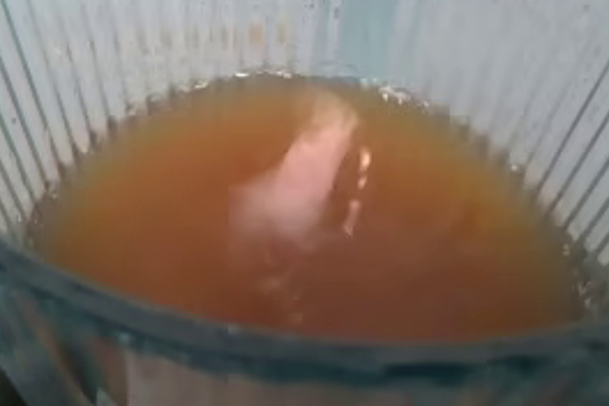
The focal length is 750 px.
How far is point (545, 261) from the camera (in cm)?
11.6
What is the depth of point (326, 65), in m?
0.14
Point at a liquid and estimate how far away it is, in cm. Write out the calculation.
Location: (291, 206)
Edge pixels: (68, 183), (554, 231)
Size in the image = sqrt((554 - 68)^2 + (231 - 183)^2) = 488 px
Physical size ≈ 7.8 cm
Depth = focal length * physical size / size in the image = 750 * 7.8 / 488 = 12.0 cm
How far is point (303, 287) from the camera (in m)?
0.12
